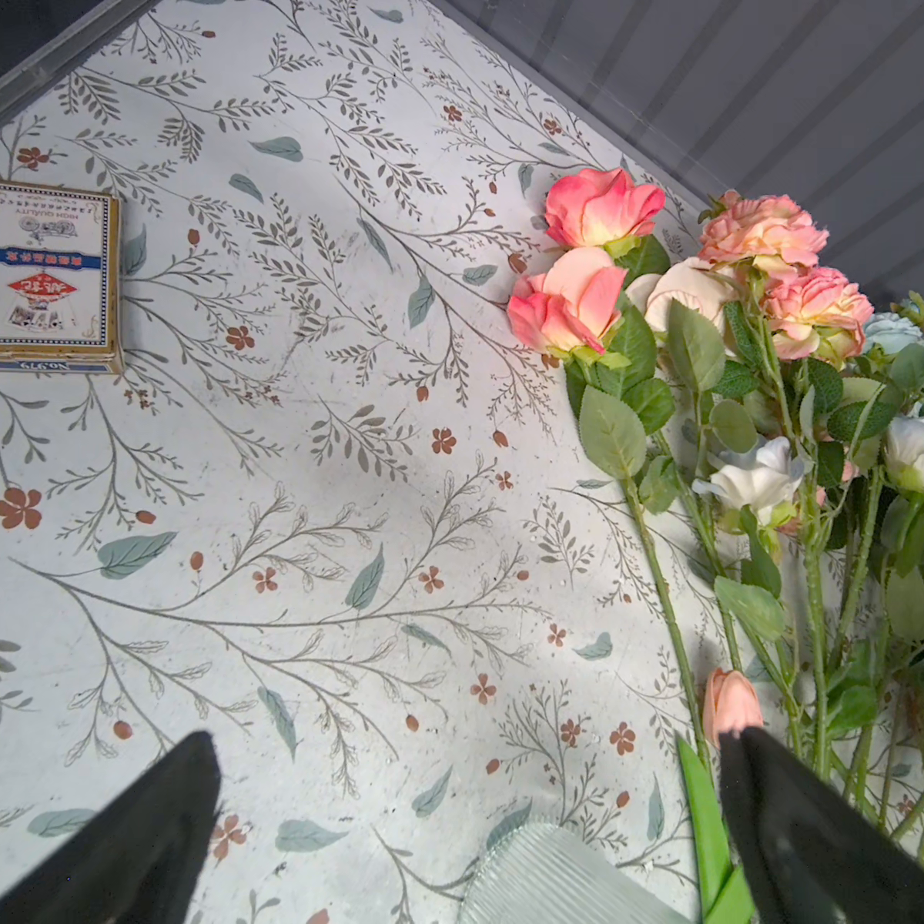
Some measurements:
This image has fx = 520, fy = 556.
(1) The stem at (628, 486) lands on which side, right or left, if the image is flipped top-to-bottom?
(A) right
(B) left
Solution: A
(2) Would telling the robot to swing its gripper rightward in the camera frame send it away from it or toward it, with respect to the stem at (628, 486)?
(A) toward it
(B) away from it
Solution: A
